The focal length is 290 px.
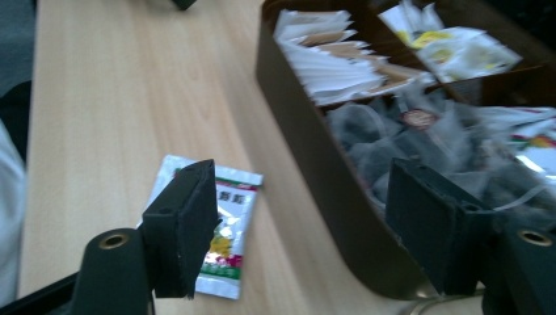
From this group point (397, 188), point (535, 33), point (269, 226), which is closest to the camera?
point (397, 188)

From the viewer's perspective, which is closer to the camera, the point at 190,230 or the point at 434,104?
the point at 190,230

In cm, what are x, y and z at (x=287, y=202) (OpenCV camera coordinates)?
(0.7, 3.3, 20.5)

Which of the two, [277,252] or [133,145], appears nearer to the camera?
[277,252]

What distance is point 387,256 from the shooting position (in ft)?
0.48

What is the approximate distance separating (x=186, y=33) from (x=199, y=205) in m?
0.27

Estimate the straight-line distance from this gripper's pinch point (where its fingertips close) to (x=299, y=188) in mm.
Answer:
102

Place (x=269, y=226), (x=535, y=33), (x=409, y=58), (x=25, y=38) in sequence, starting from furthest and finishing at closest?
(x=535, y=33), (x=25, y=38), (x=409, y=58), (x=269, y=226)

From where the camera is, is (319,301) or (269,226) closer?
(319,301)

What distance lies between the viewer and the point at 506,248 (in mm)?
61

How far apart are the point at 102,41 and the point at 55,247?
20.1 cm

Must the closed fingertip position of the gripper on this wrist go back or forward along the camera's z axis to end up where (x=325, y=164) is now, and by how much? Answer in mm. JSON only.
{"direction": "forward", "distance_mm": 65}

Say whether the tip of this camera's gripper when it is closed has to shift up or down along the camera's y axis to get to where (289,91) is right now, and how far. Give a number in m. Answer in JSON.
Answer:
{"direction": "up", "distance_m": 0.054}

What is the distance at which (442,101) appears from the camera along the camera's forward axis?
20.7cm

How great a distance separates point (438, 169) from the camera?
0.561 feet

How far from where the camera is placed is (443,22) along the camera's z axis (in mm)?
325

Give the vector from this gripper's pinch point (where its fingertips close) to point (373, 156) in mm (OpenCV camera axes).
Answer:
(49, -7, 61)

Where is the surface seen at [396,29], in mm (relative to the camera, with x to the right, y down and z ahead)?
(119, -128, 283)

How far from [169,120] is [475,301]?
0.25 m

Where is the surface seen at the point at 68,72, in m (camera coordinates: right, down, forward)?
(-0.181, -0.073, 0.246)

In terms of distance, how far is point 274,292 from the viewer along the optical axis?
170mm

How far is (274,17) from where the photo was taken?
9.87 inches

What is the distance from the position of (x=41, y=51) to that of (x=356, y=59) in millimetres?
277

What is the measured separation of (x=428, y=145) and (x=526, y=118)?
4.28 inches

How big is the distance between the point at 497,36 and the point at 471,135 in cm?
17.8

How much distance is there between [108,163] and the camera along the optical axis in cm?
20.3

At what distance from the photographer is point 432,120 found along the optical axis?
18.6 centimetres
